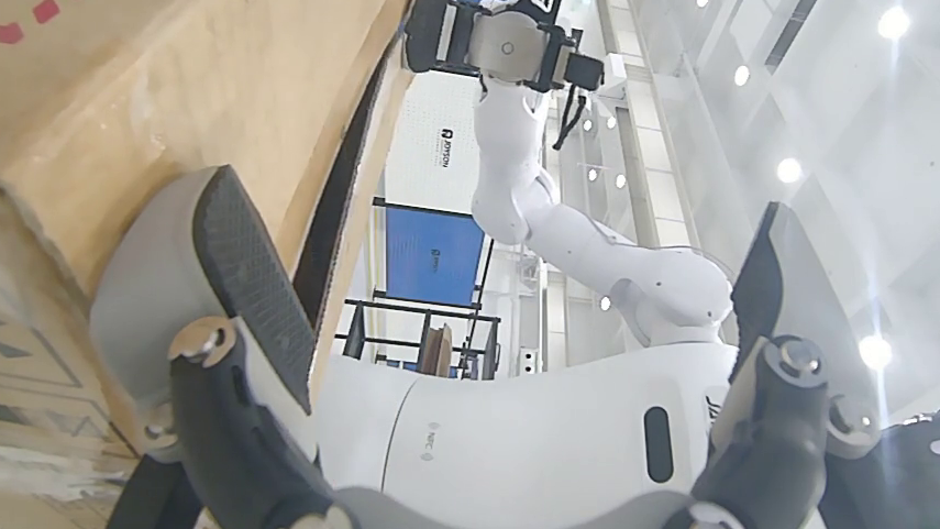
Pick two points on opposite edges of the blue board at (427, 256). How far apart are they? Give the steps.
Physical size ≈ 79.4 cm
Opposite edges: (386, 251), (479, 263)
Apparent size = sqrt((479 - 386)^2 + (263 - 251)^2) = 94 px
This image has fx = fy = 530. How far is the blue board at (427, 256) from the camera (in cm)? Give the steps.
Depth = focal length * physical size / apparent size = 530 * 79.4 / 94 = 447.7 cm
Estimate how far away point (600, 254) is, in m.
0.711
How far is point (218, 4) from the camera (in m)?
0.096
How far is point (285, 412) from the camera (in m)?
0.079
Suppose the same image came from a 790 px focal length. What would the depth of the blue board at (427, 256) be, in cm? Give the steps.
Depth = focal length * physical size / apparent size = 790 * 79.4 / 94 = 667.3 cm
